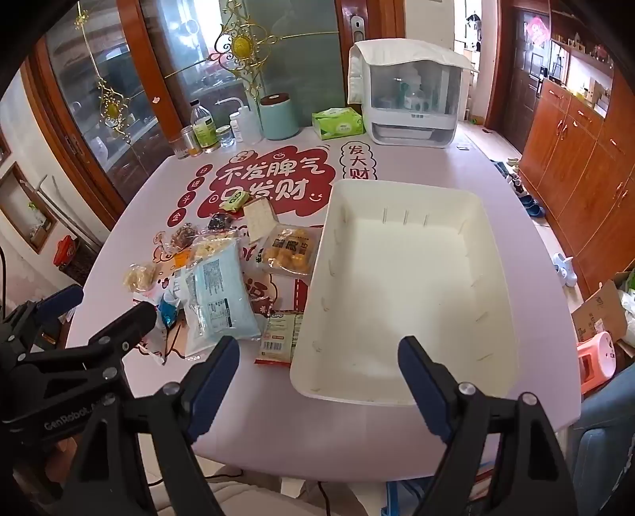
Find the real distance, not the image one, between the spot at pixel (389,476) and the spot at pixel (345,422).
9.1cm or so.
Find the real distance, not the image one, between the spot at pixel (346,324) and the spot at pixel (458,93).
58.4cm or so.
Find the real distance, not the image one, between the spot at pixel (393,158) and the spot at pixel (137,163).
165.8cm or so.
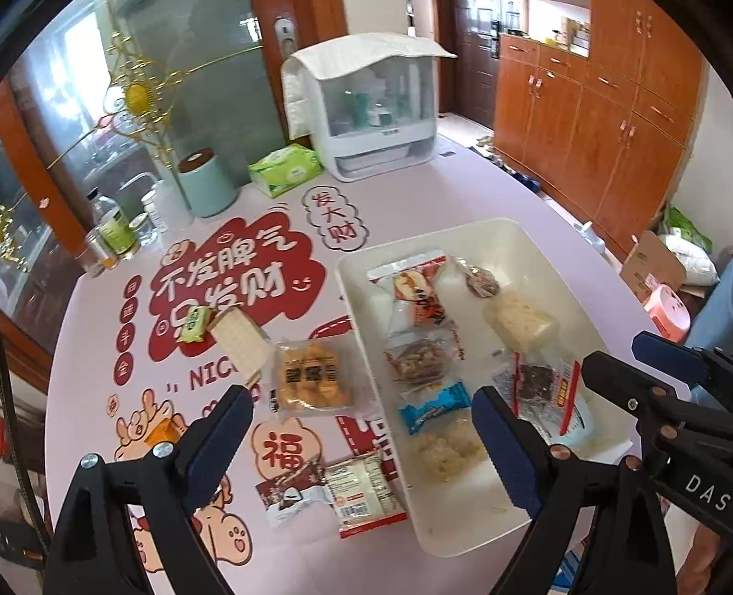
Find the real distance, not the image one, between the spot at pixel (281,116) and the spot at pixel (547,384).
69.9cm or so.
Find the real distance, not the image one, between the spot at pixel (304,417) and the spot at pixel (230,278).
25.7cm or so.
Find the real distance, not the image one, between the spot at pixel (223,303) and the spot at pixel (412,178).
41.5cm or so.
